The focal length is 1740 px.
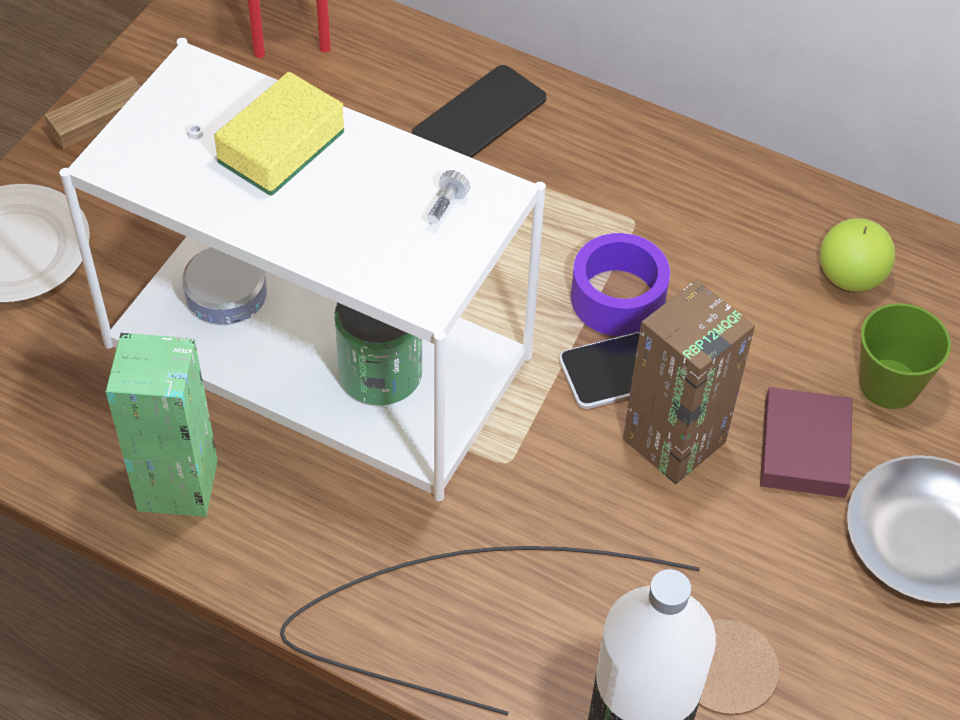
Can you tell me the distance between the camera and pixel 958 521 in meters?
1.701

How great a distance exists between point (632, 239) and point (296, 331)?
14.43 inches

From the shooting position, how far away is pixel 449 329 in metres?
1.512

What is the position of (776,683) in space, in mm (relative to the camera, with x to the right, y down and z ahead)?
(271, 296, 1596)

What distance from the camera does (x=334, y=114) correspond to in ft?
5.226

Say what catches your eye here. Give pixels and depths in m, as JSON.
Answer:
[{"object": "cup", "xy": [900, 350], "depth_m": 1.801}, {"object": "can", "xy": [223, 287], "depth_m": 1.788}]

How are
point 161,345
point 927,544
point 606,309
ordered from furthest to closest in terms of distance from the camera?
1. point 606,309
2. point 927,544
3. point 161,345

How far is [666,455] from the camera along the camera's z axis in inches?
67.02

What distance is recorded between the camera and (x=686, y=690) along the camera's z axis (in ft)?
4.464

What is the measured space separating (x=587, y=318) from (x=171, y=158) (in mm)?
476

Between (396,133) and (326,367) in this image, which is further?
(326,367)

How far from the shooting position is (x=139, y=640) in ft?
7.503

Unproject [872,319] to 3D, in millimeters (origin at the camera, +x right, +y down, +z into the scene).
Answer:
(396, -41, 1758)

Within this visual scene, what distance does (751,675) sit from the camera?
1600 mm

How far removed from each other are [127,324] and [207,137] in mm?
273

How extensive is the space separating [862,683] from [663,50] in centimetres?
88.2

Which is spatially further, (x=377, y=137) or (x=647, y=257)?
(x=647, y=257)

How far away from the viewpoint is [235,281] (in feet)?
5.883
